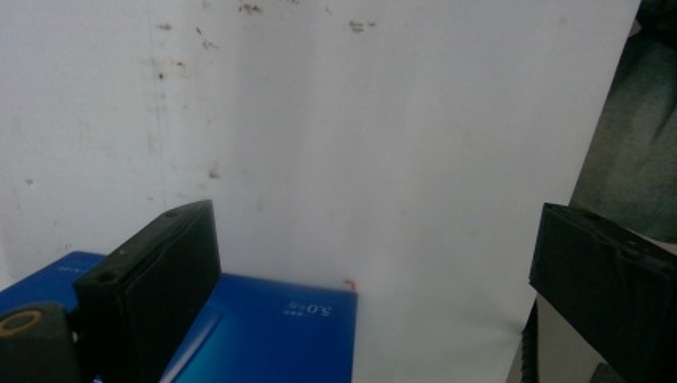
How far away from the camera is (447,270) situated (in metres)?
0.268

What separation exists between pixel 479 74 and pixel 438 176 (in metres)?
0.071

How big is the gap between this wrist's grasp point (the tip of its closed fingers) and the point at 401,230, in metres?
0.152

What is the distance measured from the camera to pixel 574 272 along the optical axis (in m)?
0.079

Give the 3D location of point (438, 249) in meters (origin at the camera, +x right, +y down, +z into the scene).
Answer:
(0.075, 0.044, 0.263)

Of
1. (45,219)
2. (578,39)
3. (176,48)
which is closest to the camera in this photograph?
(578,39)

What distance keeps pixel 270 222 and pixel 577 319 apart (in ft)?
0.708

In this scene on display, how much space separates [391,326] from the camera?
28.9 cm

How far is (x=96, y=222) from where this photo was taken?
11.06 inches

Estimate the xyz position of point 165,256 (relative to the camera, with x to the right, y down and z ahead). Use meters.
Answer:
(-0.036, 0.013, 0.071)

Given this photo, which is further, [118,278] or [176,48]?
[176,48]

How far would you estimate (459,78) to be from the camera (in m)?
0.222

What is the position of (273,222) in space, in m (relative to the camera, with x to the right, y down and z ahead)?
(-0.050, 0.023, 0.266)

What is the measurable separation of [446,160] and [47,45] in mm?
286

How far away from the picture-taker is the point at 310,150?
245 mm

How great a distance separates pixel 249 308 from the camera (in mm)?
248

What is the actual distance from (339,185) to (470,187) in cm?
9.3

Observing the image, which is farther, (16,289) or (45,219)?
(45,219)

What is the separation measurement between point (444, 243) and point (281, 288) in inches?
5.14

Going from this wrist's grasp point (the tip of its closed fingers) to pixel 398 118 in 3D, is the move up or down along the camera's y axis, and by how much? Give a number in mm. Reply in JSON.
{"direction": "up", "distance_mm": 57}

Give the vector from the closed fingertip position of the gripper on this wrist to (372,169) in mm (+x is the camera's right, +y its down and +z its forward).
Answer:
(14, -23, 132)

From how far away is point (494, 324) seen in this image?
282 mm

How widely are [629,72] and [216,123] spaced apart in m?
0.394

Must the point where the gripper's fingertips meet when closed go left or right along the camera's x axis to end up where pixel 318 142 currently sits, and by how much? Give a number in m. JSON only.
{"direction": "left", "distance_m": 0.024}

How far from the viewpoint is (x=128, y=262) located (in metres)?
0.066

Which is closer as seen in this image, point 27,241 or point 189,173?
point 189,173

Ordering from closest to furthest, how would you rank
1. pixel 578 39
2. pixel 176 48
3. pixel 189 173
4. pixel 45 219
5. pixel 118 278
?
pixel 118 278
pixel 578 39
pixel 176 48
pixel 189 173
pixel 45 219
